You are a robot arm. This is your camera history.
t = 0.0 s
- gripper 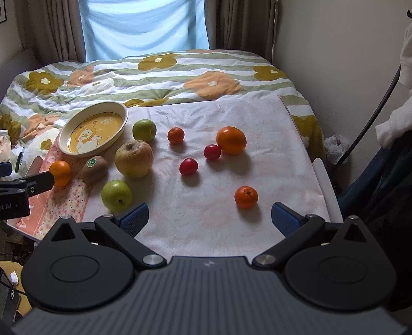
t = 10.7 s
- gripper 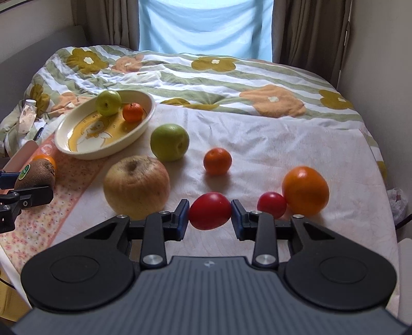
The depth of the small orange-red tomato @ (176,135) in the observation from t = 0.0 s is 0.394 metres.
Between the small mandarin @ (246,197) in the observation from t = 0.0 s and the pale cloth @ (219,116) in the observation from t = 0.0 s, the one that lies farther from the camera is the pale cloth.
